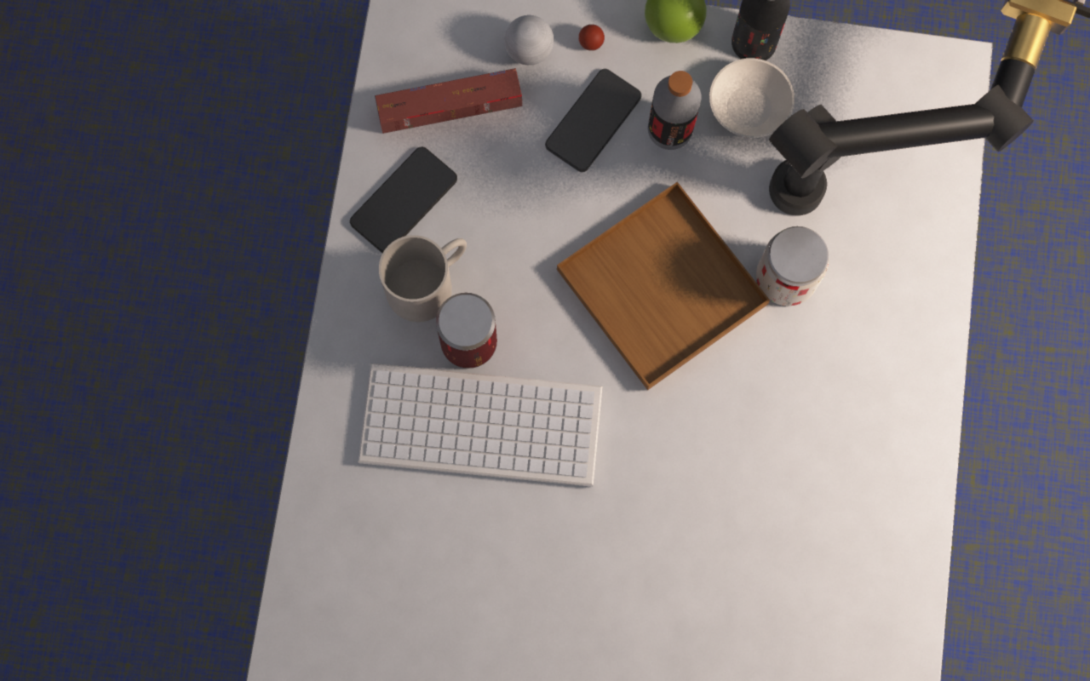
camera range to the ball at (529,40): 2.18 m
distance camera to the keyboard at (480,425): 2.10 m
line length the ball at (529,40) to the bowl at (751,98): 0.31 m
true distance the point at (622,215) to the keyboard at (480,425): 0.34 m
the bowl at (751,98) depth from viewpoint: 2.23 m
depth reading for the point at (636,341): 2.14 m
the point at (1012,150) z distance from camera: 2.90 m
